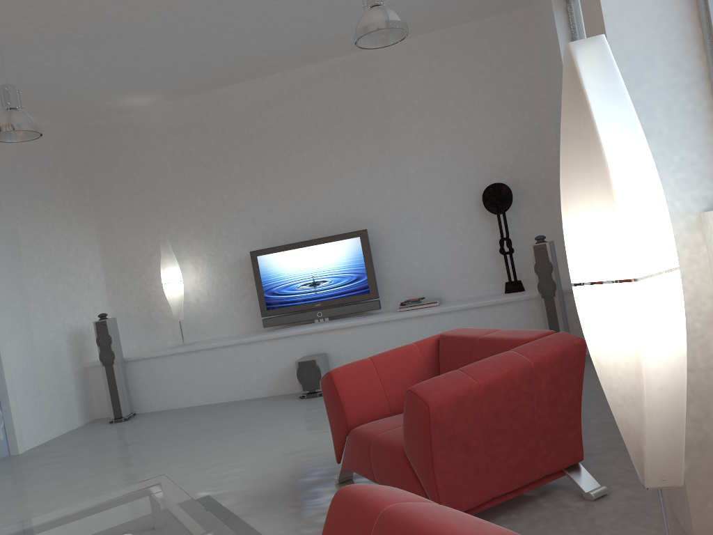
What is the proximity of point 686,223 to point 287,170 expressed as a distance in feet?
17.4

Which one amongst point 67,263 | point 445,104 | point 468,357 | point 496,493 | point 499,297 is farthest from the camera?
point 67,263

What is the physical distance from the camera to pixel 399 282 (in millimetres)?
6791

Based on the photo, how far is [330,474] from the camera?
3750mm

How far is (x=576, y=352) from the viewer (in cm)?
286

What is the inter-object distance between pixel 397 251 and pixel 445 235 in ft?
1.81

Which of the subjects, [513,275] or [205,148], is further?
[205,148]

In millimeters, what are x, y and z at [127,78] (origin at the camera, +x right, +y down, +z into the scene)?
(-2341, -1929, 6300)

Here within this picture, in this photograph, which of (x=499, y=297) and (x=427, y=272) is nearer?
(x=499, y=297)

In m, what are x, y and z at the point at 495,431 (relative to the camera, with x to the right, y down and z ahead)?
(0.60, 0.71, 2.67)

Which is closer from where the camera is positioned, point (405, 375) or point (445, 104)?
point (405, 375)

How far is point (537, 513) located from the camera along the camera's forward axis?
2.75 metres

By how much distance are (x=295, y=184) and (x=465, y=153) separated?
6.30 feet

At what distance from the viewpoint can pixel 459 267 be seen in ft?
21.7

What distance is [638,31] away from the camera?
2.18m

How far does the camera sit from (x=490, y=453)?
2.67m

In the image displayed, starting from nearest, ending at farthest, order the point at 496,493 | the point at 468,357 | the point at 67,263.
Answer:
the point at 496,493 → the point at 468,357 → the point at 67,263

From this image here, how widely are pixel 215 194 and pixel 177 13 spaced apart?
2515 mm

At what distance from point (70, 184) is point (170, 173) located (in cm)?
119

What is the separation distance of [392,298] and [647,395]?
5.04 metres

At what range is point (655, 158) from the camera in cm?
219

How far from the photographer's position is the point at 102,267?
7.65 meters

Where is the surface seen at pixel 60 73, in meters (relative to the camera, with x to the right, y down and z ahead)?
(-2.81, -1.84, 5.86)
